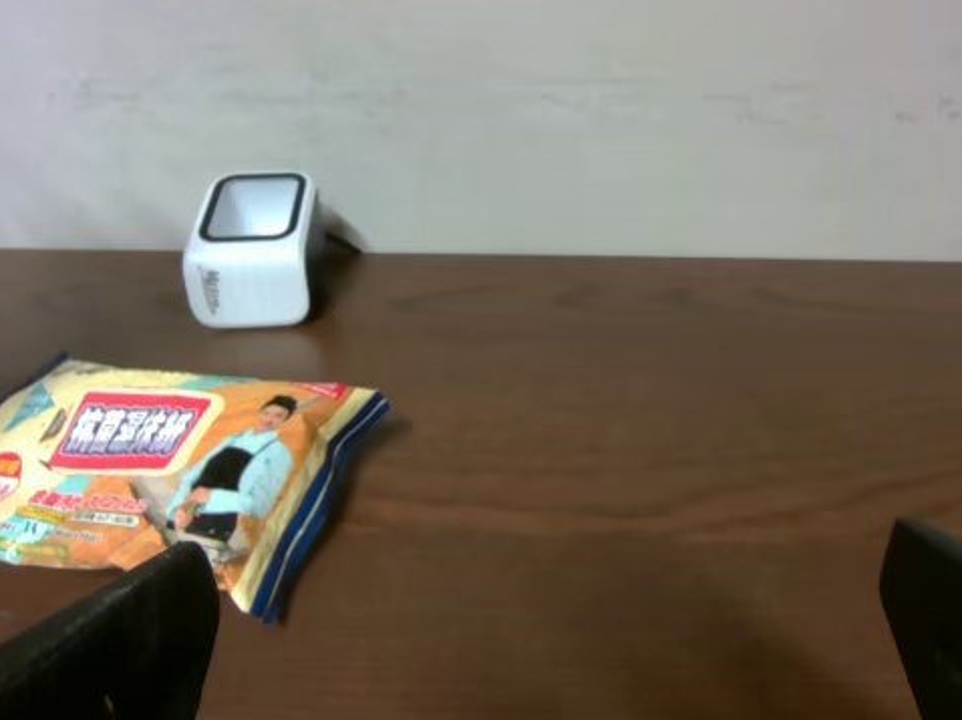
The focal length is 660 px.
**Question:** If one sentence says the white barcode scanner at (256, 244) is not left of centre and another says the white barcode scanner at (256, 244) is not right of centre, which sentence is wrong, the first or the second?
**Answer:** the first

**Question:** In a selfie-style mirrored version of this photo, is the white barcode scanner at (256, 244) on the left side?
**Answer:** no

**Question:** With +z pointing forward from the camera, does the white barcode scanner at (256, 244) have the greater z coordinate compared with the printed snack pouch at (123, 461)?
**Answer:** yes

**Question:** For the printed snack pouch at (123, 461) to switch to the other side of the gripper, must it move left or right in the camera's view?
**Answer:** right

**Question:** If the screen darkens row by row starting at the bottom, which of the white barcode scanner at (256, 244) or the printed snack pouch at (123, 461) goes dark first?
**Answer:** the printed snack pouch

